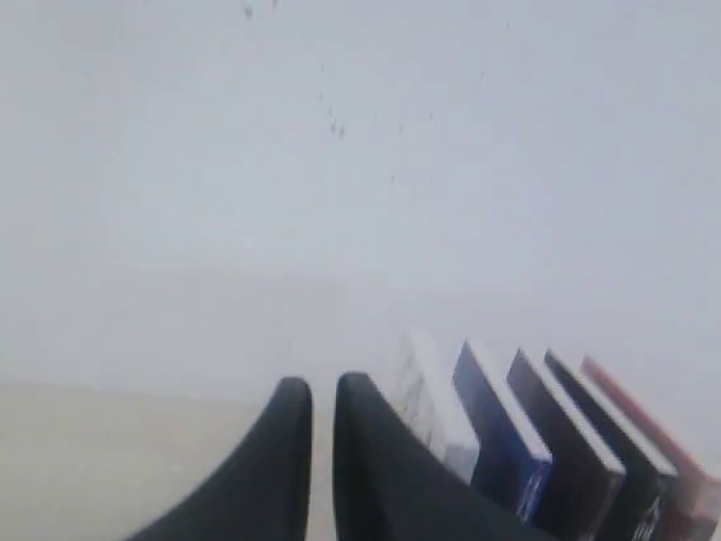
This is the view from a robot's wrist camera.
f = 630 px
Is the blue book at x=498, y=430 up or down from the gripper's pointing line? down
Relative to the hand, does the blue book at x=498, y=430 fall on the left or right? right
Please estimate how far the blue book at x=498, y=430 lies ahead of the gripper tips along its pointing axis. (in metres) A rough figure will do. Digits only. 0.20
